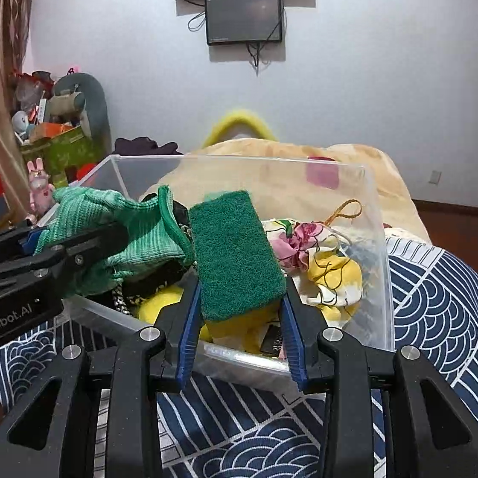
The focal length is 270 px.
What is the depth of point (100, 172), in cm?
24.5
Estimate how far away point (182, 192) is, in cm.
25.5
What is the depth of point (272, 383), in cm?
12.3
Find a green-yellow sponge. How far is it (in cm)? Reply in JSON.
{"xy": [241, 278], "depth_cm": 10.7}
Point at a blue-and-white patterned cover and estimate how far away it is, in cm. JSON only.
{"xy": [232, 438], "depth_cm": 11.9}
